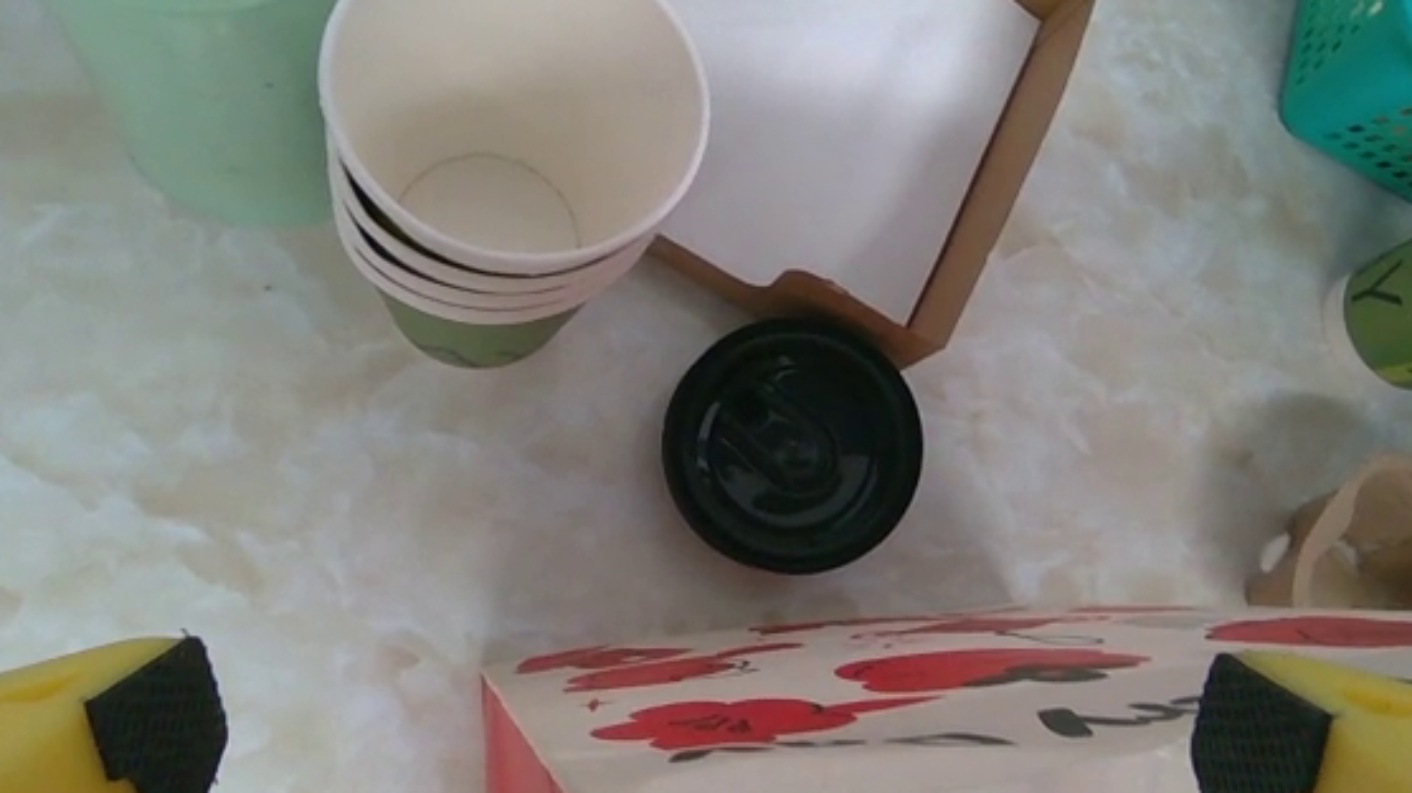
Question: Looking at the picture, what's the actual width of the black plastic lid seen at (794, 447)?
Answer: 0.089m

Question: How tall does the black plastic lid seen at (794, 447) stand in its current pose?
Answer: 0.047m

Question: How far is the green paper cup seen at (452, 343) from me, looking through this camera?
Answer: 0.309m

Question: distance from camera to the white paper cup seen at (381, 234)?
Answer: 0.231m

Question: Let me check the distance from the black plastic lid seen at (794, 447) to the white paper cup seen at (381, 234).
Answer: 0.183m

